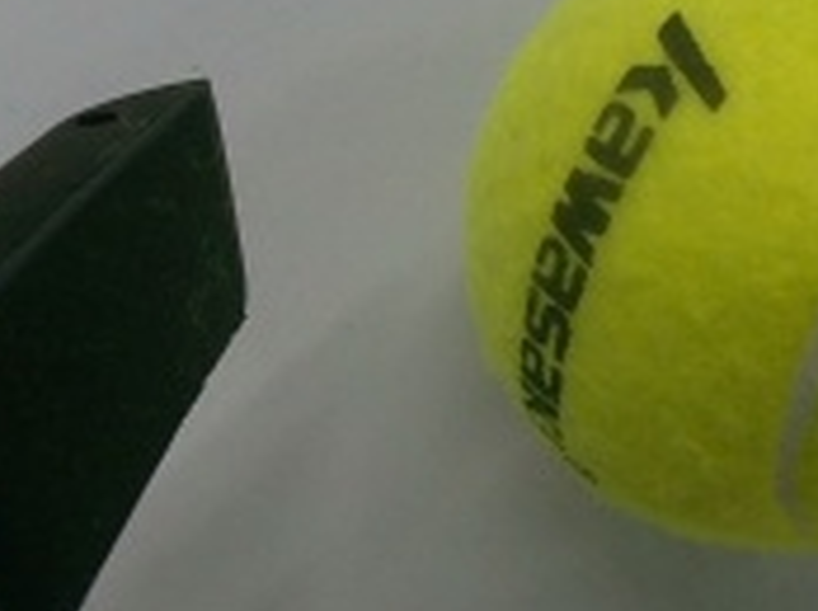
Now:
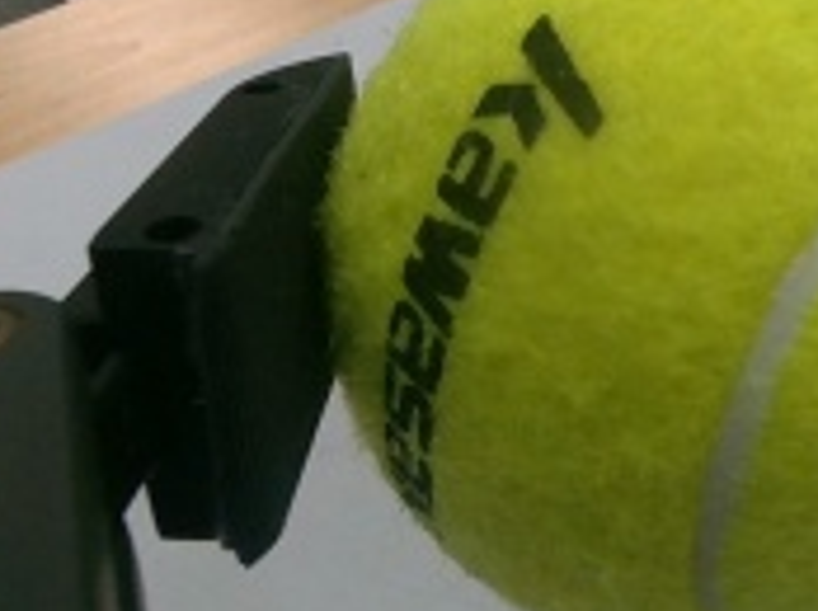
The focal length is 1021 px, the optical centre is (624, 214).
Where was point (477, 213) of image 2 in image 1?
moved
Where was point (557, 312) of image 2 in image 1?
moved
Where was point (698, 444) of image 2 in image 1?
moved
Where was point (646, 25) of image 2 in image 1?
moved
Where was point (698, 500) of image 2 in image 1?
moved
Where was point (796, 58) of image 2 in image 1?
moved
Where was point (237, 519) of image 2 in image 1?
on the gripper
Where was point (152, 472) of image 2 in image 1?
on the gripper
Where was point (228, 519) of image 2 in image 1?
on the gripper
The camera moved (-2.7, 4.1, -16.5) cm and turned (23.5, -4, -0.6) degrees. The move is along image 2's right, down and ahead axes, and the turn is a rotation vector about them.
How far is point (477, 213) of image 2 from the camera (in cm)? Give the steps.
Match in image 1: it moved, so can't triangulate
Estimated depth ≈ 7.7 cm
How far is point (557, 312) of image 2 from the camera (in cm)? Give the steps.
Match in image 1: it moved, so can't triangulate
Estimated depth ≈ 7.4 cm
